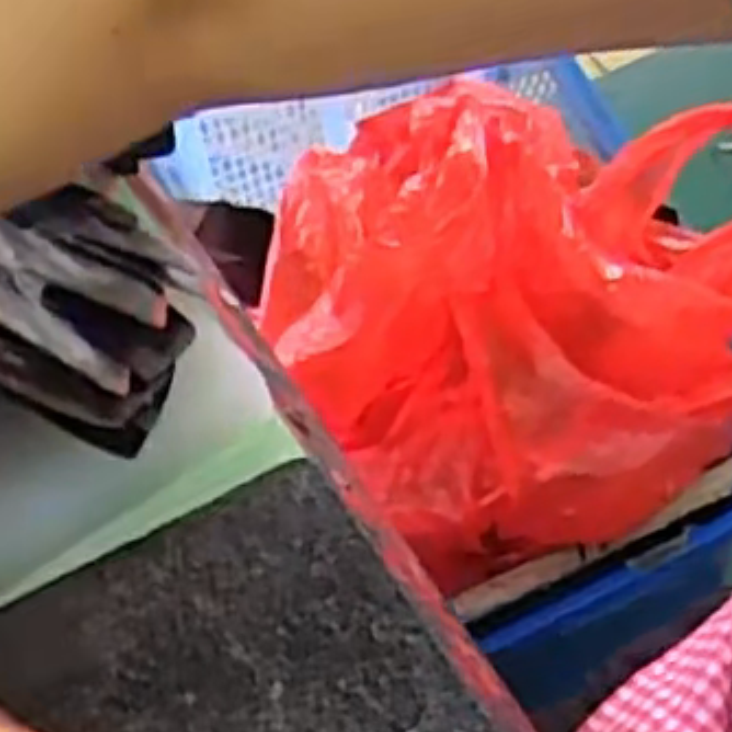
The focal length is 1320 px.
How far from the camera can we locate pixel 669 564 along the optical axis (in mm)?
764

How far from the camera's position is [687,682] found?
0.496 meters

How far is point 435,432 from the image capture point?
28.66 inches

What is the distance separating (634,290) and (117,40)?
0.404 m

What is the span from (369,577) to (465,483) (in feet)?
0.841

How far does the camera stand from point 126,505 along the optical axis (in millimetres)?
506

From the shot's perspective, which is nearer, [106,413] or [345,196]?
[106,413]

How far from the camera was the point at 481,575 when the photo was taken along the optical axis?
0.724 meters

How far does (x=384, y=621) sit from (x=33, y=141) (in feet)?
0.618

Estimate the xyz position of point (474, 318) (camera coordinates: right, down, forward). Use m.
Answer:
(0.054, -0.023, 0.658)

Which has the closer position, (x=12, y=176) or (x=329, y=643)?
(x=12, y=176)

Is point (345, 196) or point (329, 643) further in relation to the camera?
point (345, 196)

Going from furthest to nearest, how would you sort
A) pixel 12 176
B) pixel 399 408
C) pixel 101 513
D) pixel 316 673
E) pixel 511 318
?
pixel 399 408, pixel 511 318, pixel 101 513, pixel 316 673, pixel 12 176

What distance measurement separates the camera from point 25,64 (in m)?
0.317

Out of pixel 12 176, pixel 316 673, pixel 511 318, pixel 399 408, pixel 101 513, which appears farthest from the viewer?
pixel 399 408

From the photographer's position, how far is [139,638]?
43.5cm

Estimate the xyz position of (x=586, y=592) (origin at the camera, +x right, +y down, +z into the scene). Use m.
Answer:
(0.128, 0.132, 0.756)

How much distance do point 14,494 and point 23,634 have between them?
72 millimetres

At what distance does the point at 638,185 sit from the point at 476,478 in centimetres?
18.4

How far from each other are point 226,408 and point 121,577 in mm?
92

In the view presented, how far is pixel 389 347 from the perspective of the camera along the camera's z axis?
658 mm

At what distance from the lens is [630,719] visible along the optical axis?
50.3 cm

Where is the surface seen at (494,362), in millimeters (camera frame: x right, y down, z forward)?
(64, -2, 664)
